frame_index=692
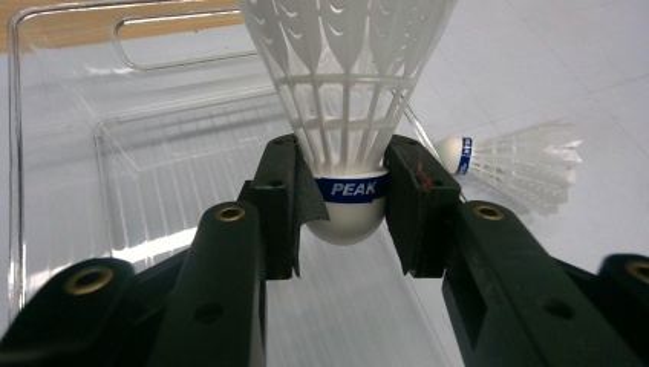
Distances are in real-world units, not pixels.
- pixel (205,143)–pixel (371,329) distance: 15 centimetres
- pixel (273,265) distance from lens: 8 centimetres
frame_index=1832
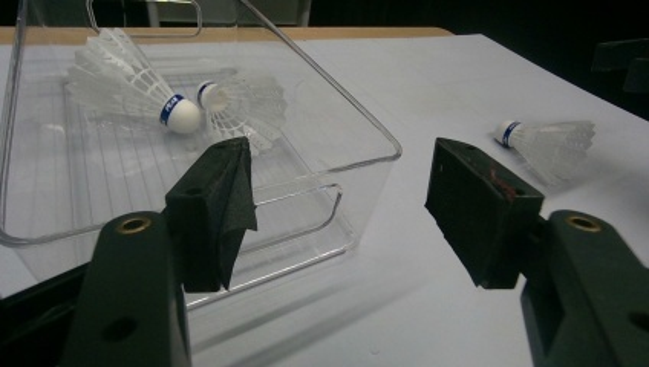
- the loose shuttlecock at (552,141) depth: 29 centimetres
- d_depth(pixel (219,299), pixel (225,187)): 8 centimetres
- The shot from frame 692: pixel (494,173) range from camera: 22 centimetres
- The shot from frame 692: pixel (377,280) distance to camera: 19 centimetres
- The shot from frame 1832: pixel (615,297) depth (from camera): 5 centimetres
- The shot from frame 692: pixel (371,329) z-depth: 18 centimetres
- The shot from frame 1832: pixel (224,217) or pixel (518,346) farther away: pixel (518,346)
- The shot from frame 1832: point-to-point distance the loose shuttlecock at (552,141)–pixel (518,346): 19 centimetres
